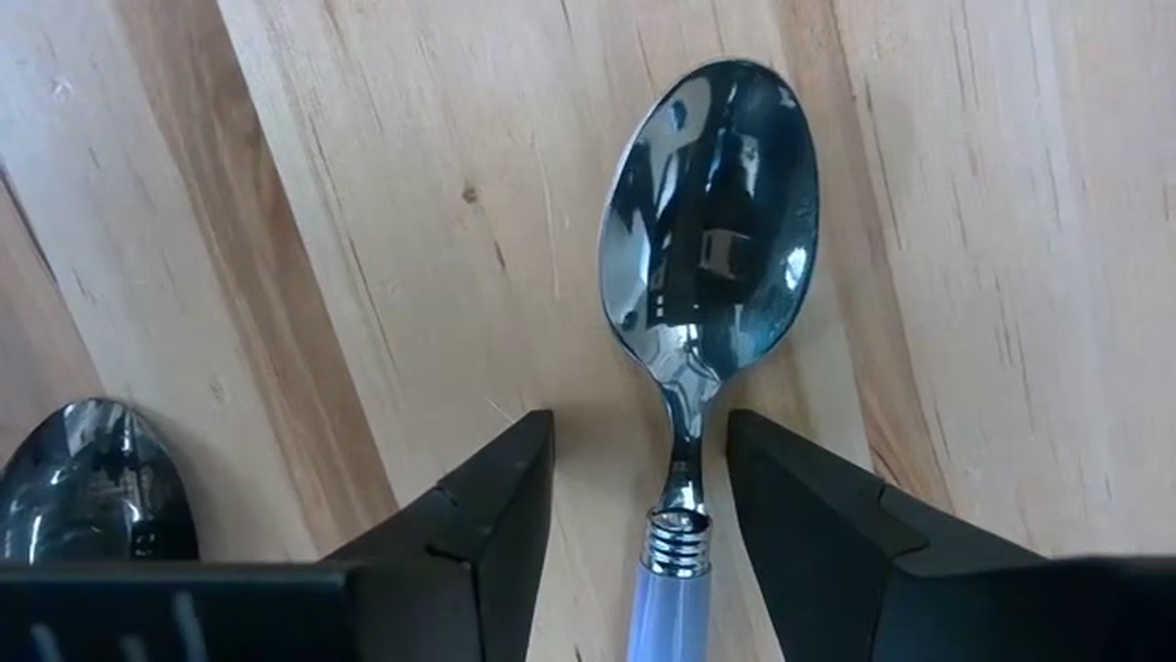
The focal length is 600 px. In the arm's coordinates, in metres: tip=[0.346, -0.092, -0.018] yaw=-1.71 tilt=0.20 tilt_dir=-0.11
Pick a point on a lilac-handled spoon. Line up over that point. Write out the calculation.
Lilac-handled spoon: pixel (708, 313)
Where the gripper would land: (646, 439)
Offset right in the image ≈ 0.009 m
Offset up in the image ≈ 0.025 m
Image right, in the arm's axes = (cos(yaw), sin(yaw)) = (cos(-1.71), sin(-1.71)) = (-0.139, -0.990)
Image up, in the arm's axes = (-sin(yaw), cos(yaw)) = (0.990, -0.139)
Move = offset right × image right + offset up × image up = 0.009 × (-0.139, -0.990) + 0.025 × (0.990, -0.139) = (0.023, -0.012) m
Target = tip + move = (0.346, -0.092) + (0.023, -0.012) = (0.369, -0.104) m
Distance to move = √(0.023² + (-0.012)²) = 0.026 m
Lined up to begin with (within 0.02 m)? 0.026 ≥ 0.02, so no
